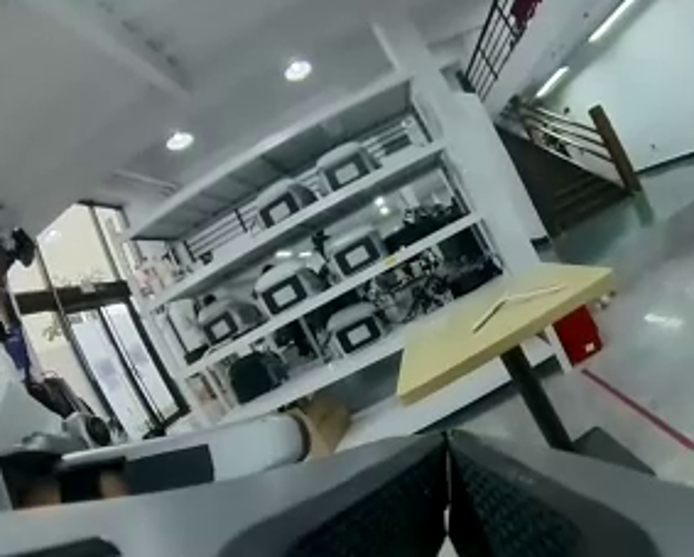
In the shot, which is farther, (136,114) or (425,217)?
(136,114)

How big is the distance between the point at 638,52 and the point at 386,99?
4.363 meters

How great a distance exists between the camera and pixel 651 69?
11.198 feet

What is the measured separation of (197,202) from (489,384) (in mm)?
1976

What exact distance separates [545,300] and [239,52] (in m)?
2.645

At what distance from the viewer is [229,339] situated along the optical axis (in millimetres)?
2285

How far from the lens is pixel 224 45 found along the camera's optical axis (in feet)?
8.052

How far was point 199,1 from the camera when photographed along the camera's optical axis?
1.945 metres

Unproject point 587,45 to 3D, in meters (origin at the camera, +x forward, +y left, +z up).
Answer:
(4.219, -3.474, 3.611)

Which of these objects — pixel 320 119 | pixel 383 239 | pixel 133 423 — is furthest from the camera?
pixel 133 423

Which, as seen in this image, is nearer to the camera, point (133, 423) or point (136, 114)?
point (136, 114)

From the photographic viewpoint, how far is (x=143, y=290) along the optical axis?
2143mm

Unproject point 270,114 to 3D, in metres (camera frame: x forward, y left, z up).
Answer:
(5.067, 1.138, 2.273)

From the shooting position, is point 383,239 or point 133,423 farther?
point 133,423

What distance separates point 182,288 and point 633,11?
579.6 centimetres

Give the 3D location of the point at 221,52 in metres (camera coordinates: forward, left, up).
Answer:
(2.464, 0.969, 1.584)

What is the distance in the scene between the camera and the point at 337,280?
2.126 metres

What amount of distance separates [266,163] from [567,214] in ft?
12.341

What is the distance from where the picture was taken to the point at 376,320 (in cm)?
213.4

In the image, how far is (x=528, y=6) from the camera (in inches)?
162.63

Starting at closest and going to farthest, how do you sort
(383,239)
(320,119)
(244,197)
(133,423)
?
1. (320,119)
2. (383,239)
3. (244,197)
4. (133,423)

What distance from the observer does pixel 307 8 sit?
2329mm

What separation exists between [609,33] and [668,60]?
1056mm
